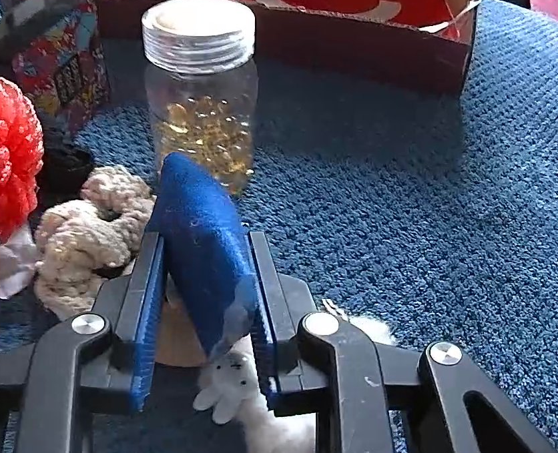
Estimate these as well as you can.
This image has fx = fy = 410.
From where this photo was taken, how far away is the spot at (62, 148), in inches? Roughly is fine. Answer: 6 in.
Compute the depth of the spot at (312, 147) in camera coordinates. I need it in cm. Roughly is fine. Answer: 20 cm.
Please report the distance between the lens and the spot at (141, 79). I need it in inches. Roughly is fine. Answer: 9 in.
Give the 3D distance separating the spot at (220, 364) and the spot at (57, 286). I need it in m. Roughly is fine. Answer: 0.06 m.
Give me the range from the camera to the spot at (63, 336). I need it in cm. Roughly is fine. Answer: 7 cm.
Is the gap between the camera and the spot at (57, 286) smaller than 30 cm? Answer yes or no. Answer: Yes.
